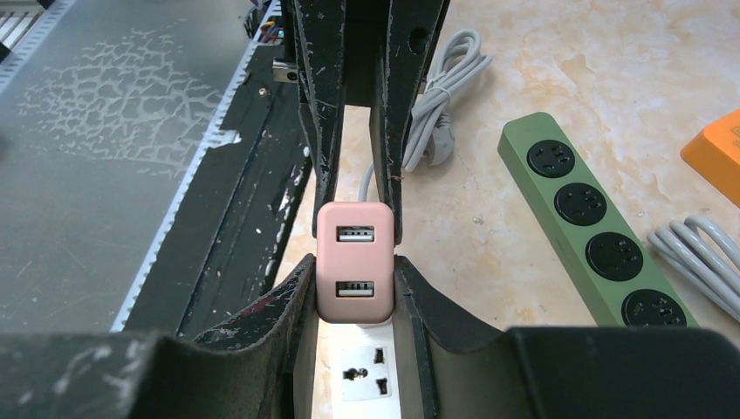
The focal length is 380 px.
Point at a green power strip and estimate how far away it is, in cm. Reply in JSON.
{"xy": [627, 294], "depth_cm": 25.2}
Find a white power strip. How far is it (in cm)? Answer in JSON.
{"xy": [360, 345], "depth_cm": 26.6}
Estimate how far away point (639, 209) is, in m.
0.305
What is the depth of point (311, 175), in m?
0.373
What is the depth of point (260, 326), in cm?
8.0
